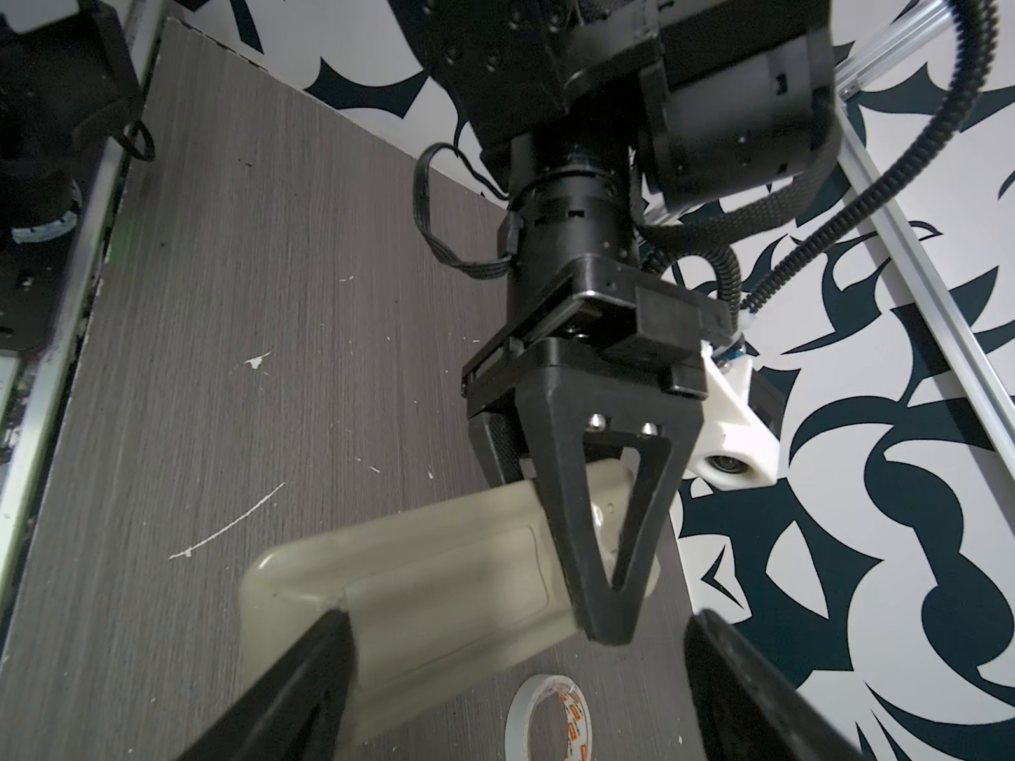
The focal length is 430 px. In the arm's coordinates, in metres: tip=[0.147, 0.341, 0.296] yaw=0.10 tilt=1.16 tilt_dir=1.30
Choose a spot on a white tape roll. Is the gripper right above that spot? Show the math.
White tape roll: at (547, 685)
Spot straight below the gripper: (444, 639)
Gap right in the image ≈ 0.266 m
Gap up in the image ≈ -0.018 m
Image right, in the arm's axes = (cos(yaw), sin(yaw)) = (cos(0.10), sin(0.10)) = (0.995, 0.100)
Image up, in the arm's axes = (-sin(yaw), cos(yaw)) = (-0.100, 0.995)
Move = gap right × image right + gap up × image up = 0.266 × (0.995, 0.100) + (-0.018) × (-0.100, 0.995) = (0.266, 0.009) m
Goal = tip + move = (0.147, 0.341) + (0.266, 0.009) = (0.413, 0.350) m
Length of the move = √(0.266² + 0.009²) = 0.266 m
Lined up (within 0.02 m)? 0.266 ≥ 0.02, so no
